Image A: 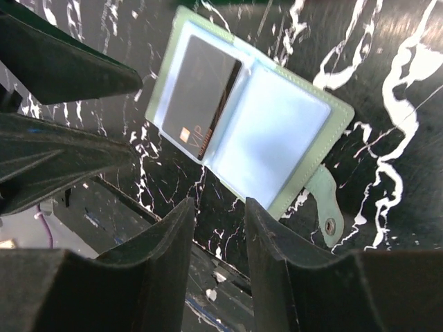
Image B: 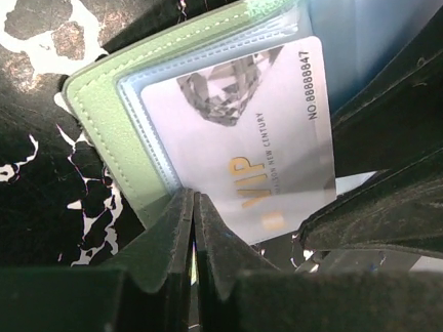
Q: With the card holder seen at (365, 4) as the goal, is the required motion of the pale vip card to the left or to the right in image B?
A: right
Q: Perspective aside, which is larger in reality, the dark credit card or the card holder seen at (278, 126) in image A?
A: card holder
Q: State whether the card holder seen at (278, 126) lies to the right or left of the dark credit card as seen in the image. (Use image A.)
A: right
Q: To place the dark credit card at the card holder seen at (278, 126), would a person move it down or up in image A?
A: down
